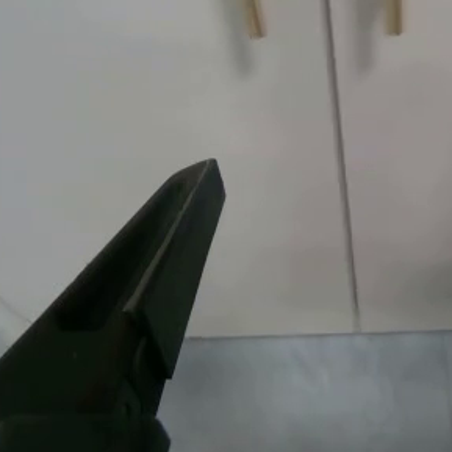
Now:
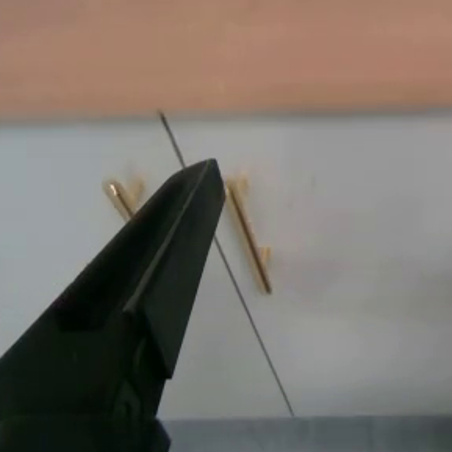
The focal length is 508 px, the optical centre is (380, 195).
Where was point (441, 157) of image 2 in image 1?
out of view
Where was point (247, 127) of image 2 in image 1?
out of view
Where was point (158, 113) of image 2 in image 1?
out of view
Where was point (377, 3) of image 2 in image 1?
out of view
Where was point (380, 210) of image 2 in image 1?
out of view
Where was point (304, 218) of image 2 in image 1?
out of view
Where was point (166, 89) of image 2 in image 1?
out of view
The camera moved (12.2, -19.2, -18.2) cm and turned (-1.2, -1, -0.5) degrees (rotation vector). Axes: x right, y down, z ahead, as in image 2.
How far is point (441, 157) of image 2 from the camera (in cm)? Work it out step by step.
In image 1: out of view, so can't triangulate
Depth by eye: about 36.7 cm
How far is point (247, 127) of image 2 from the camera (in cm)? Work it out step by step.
In image 1: out of view, so can't triangulate
Depth by eye: about 33.6 cm
